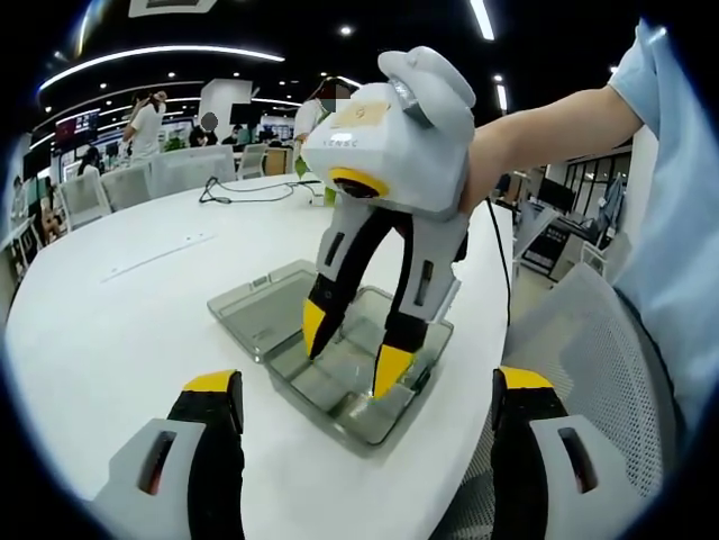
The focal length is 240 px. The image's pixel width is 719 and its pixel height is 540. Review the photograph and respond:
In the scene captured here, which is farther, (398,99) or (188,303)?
(188,303)

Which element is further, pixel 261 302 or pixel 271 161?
pixel 271 161

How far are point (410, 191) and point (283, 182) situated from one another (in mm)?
1038

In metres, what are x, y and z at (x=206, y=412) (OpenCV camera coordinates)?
(-0.059, 0.053, 0.061)

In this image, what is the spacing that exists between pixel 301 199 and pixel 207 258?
457 millimetres

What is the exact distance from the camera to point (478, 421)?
0.181m

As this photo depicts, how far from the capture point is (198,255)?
1.188 feet

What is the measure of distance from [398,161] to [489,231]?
0.849 metres

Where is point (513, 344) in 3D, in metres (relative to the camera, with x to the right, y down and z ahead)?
(0.221, 0.114, 0.291)

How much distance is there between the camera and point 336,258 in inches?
6.38

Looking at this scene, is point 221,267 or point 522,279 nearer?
point 221,267

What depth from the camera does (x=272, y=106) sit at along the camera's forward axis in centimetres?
441.4

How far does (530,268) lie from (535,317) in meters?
2.987

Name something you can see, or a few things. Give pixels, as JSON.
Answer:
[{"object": "box", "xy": [294, 379]}]

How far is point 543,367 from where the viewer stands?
0.219 meters

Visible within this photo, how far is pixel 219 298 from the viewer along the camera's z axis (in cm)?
23.9

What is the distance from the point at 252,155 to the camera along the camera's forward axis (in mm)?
2387

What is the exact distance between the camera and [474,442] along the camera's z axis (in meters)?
0.160
